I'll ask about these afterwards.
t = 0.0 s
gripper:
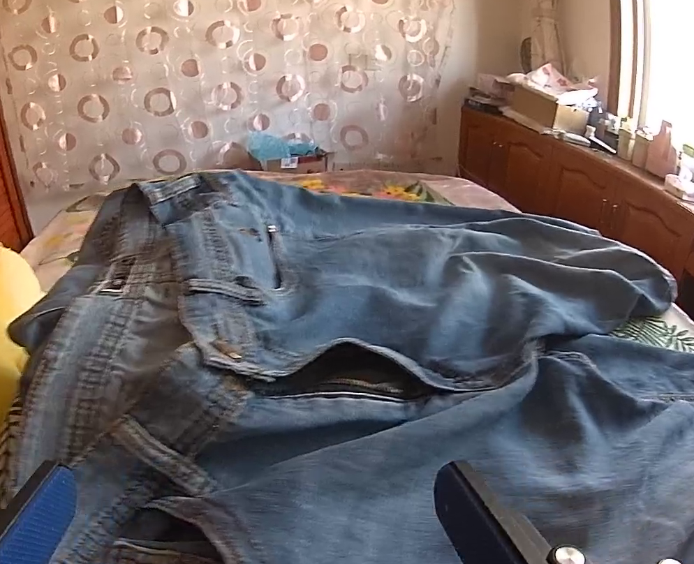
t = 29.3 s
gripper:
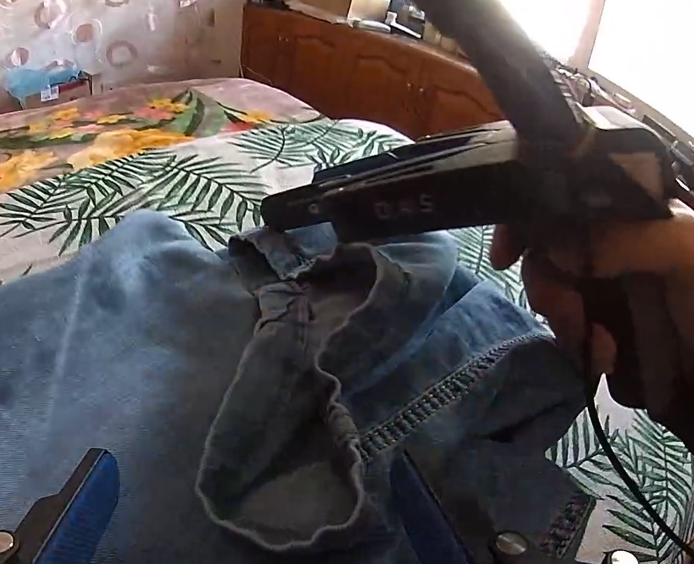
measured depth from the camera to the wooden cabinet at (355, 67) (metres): 1.5
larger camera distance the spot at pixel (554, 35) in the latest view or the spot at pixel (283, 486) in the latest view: spot at pixel (554, 35) in the latest view
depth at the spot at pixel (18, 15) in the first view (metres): 1.3
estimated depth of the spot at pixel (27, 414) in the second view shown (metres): 0.1
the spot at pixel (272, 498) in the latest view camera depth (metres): 0.1
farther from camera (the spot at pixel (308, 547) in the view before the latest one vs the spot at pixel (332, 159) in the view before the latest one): spot at pixel (332, 159) in the view before the latest one
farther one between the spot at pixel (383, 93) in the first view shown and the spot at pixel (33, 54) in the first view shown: spot at pixel (383, 93) in the first view shown
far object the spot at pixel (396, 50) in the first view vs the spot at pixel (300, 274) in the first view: spot at pixel (396, 50) in the first view
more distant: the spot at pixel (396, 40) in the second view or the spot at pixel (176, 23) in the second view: spot at pixel (176, 23) in the second view
